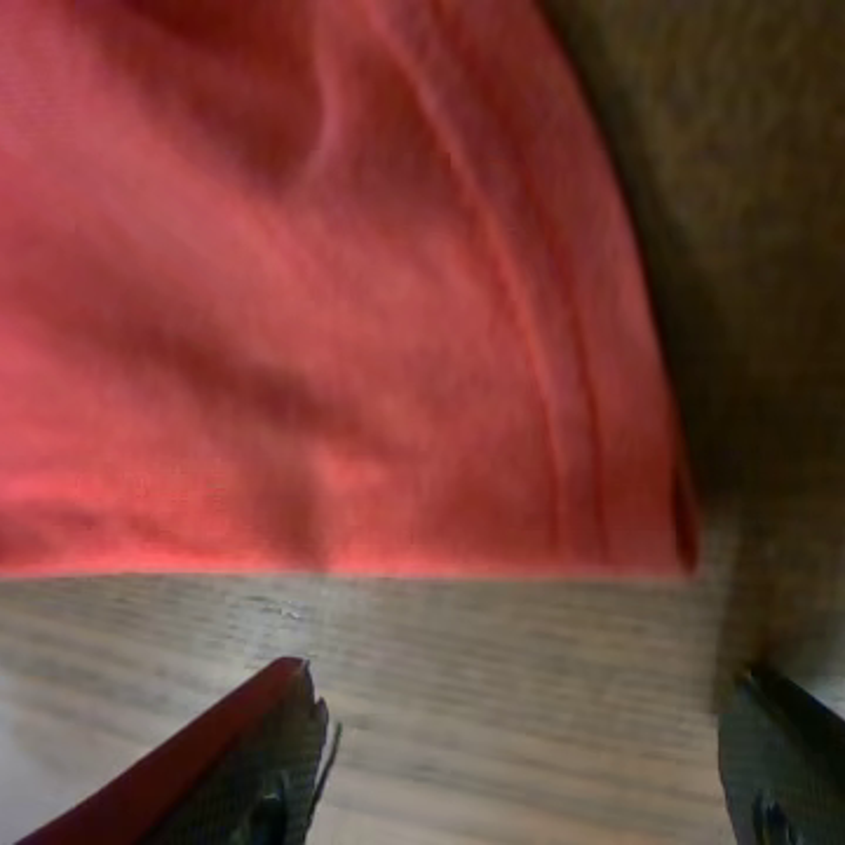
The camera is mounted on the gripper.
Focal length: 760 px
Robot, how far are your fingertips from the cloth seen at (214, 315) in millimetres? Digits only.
64
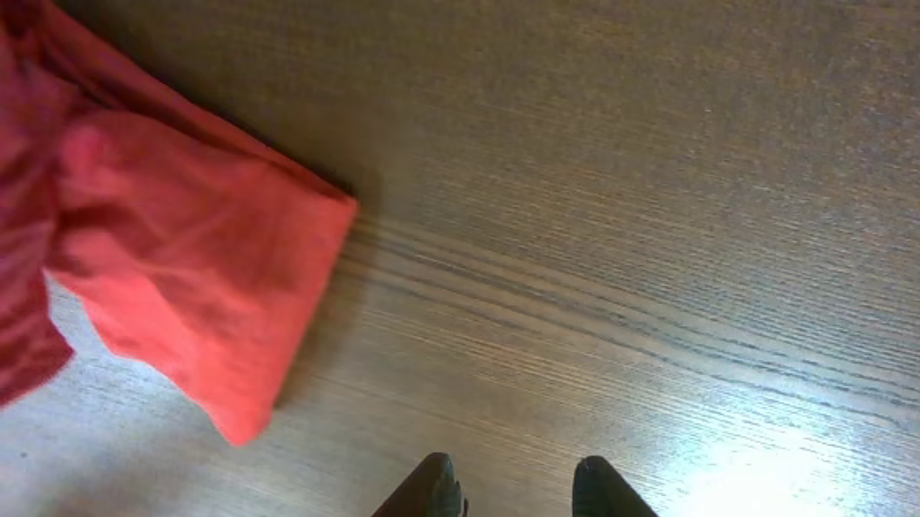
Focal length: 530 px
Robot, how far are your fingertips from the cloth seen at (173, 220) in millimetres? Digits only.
255
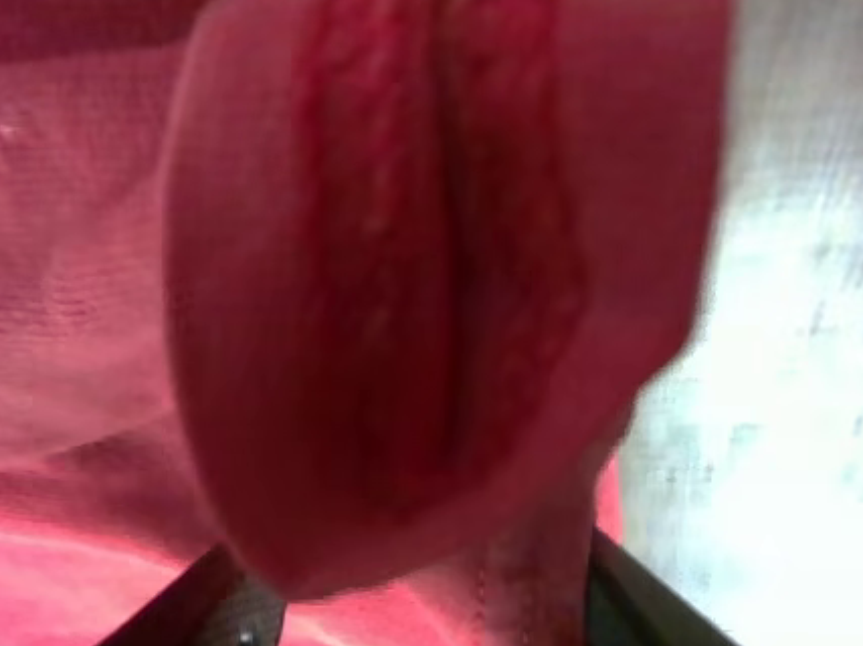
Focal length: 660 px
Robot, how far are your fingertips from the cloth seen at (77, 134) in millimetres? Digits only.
69
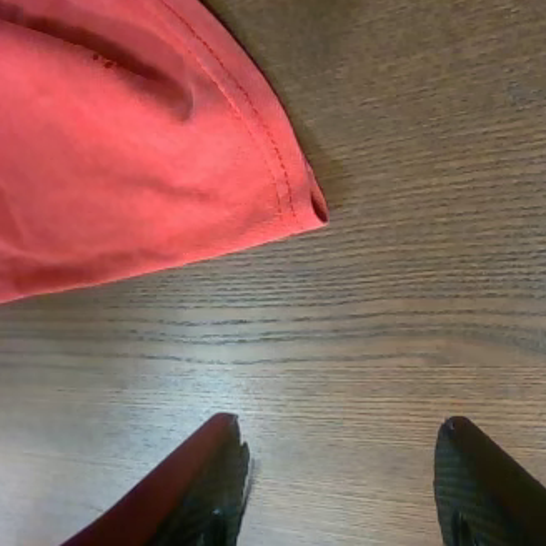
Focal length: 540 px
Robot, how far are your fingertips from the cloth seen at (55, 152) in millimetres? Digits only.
192
